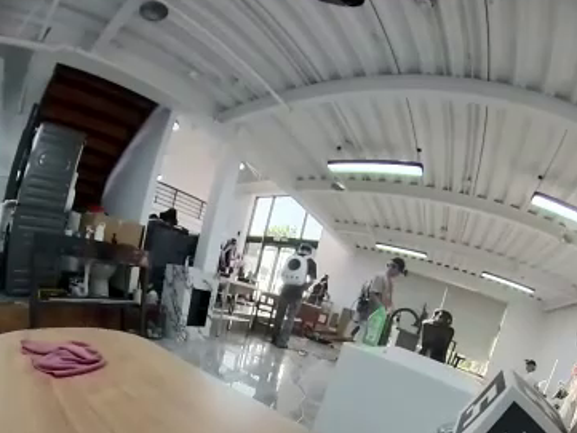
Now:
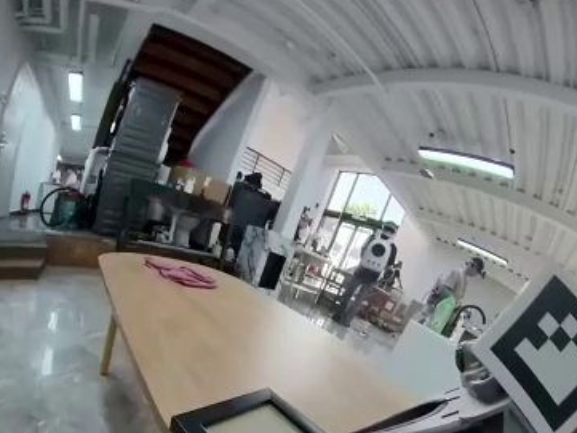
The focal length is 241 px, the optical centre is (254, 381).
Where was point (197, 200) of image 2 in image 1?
[108, 247]
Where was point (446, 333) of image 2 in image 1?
[383, 342]
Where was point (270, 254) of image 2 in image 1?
[194, 291]
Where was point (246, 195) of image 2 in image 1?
[162, 234]
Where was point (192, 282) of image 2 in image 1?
[68, 369]
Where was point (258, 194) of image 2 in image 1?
[174, 230]
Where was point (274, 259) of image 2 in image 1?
[198, 295]
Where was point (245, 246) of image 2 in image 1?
[167, 287]
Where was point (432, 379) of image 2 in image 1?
[380, 401]
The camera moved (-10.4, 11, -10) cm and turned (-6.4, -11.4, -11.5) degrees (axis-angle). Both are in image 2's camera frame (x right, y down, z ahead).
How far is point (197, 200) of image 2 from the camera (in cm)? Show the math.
Match in image 1: (108, 247)
Lens distortion: too large to triangulate
Depth ≈ 168.4 cm
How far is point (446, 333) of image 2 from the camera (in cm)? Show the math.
Match in image 1: (383, 342)
Lens distortion: too large to triangulate
Depth ≈ 134.4 cm
